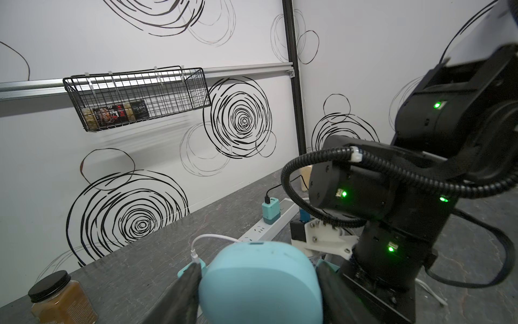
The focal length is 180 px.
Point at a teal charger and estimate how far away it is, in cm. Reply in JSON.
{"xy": [270, 208], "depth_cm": 41.4}
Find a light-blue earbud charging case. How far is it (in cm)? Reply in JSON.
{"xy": [259, 286], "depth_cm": 7.2}
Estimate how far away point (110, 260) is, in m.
0.477
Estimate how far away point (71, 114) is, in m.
0.464
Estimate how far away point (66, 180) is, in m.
0.474
